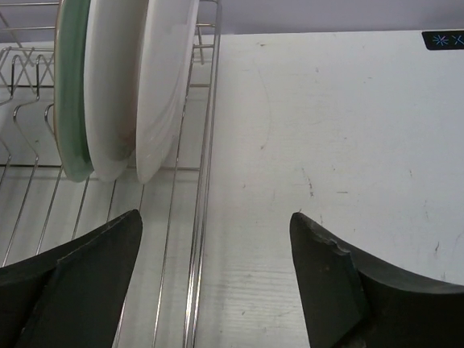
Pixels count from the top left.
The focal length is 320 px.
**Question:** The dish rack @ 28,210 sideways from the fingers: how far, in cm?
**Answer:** left by 20.8

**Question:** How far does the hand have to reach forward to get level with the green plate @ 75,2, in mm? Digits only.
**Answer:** 105

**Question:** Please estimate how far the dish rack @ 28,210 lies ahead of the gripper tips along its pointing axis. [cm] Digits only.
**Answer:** 10.7

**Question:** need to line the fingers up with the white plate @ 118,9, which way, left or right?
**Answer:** left

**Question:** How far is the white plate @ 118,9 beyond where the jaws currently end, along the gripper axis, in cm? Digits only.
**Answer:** 10.6

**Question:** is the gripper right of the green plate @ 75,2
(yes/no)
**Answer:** yes

